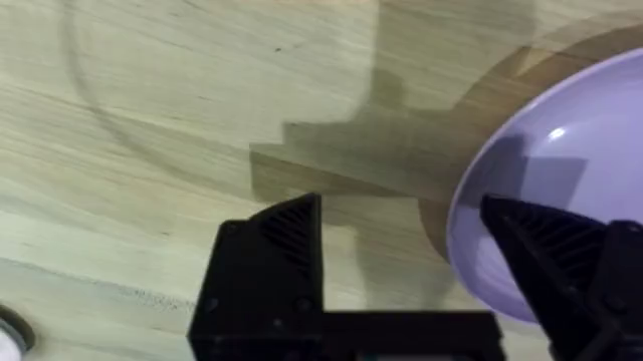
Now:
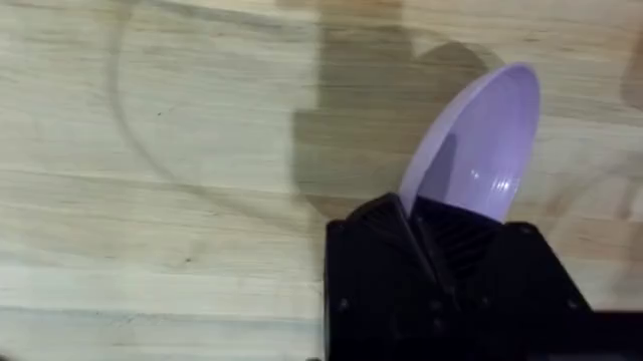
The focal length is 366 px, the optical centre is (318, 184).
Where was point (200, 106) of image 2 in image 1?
[346, 49]
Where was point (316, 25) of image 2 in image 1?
out of view
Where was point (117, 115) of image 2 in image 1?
[212, 39]
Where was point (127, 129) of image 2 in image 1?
[223, 64]
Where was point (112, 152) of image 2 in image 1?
[193, 95]
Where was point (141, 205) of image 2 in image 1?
[219, 176]
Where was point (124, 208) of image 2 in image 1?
[195, 175]
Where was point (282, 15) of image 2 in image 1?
out of view
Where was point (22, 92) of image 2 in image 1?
out of view
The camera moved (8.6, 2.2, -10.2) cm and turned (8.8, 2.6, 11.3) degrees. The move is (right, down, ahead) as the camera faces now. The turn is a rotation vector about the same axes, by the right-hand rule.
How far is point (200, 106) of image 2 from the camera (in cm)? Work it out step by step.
Match in image 1: (346, 49)
Lens distortion: small
Without the rotation = (346, 49) rotated by (-8.8, -2.6, -11.3) degrees = (308, 109)
Disparity in x = 308 - 200 = 108 px
Pixels from centre = 308 - 318 = -10 px
Depth = (focal length * move right - pixels from centre * move ahead) / disparity = (366 * 8.6 - (-10) * (-10.2)) / 108 = (3147.6 - 102) / 108 = 3045.6 / 108 = 28.2 cm
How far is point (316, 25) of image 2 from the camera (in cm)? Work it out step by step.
Match in image 1: out of view, so can't triangulate
Depth by eye: about 26.7 cm
